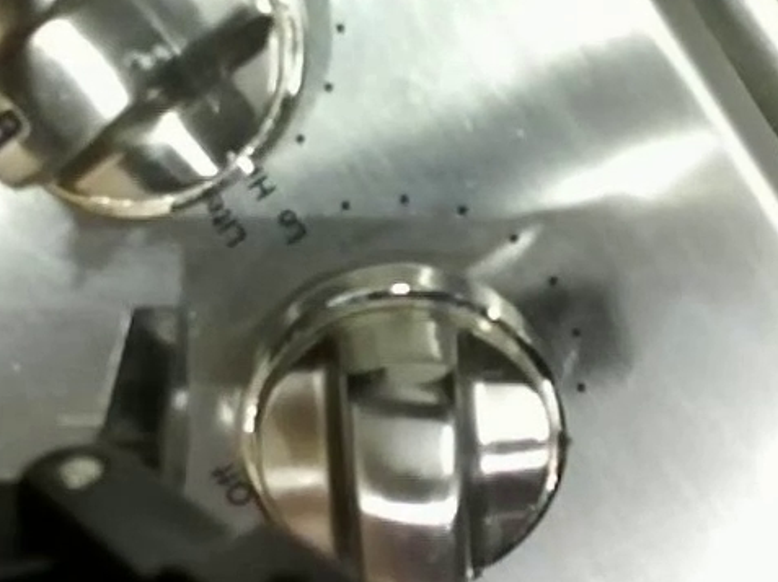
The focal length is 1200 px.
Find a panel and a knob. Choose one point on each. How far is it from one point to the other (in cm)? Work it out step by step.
Panel: pixel (553, 72), depth ≈ 18.9 cm
Knob: pixel (406, 434), depth ≈ 17.1 cm
Offset in the image plane ≈ 6.0 cm
Depth offset = 18.9 - 17.1 = 1.8 cm
Distance = √(offset in the image plane² + depth offset²) = √(6.0² + 1.8²) = 6.3 cm
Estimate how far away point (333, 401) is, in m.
0.18
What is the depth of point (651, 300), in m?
0.20
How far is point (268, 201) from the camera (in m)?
0.20
